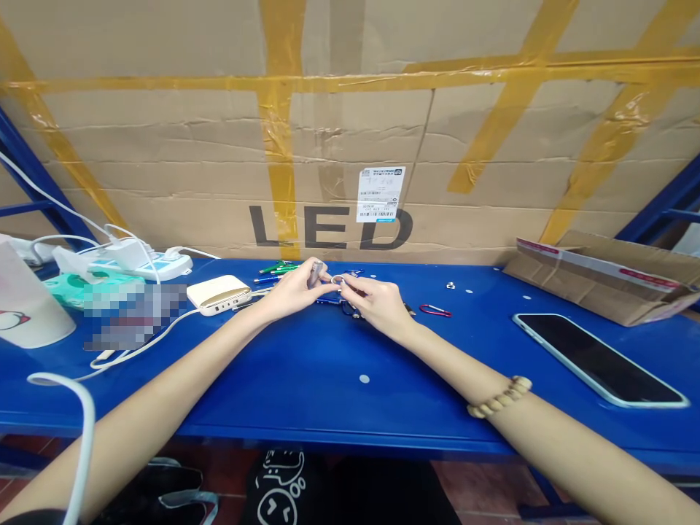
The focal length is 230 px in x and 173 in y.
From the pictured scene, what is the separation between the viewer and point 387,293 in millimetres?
285

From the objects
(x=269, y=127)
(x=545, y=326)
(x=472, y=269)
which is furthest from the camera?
(x=472, y=269)

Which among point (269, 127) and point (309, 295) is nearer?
point (309, 295)

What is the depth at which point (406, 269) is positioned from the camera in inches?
20.54

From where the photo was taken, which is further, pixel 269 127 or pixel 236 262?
pixel 236 262

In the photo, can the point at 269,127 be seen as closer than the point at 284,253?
Yes

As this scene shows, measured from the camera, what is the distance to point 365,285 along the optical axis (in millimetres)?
299

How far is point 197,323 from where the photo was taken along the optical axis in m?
0.312

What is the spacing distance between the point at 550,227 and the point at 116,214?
0.884 m

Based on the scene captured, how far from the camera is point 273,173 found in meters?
0.398

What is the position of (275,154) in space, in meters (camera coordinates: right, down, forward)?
(-0.126, -0.241, 0.374)

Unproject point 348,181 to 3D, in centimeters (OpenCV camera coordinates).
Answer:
(-0.5, -19.2, 41.5)

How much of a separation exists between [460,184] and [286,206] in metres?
0.316

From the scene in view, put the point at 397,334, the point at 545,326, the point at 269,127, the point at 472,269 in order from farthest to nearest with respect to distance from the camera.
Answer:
the point at 472,269
the point at 545,326
the point at 269,127
the point at 397,334

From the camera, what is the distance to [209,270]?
51.6 centimetres

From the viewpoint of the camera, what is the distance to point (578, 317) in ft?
1.365

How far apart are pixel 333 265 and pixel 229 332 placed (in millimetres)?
326

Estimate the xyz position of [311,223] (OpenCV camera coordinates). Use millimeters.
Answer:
(-81, -107, 471)

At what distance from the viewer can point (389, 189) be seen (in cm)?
43.0

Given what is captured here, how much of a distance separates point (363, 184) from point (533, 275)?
38.9 cm

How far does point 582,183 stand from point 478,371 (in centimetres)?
46.7

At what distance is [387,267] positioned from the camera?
1.733ft

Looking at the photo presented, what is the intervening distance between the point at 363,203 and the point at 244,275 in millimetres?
380
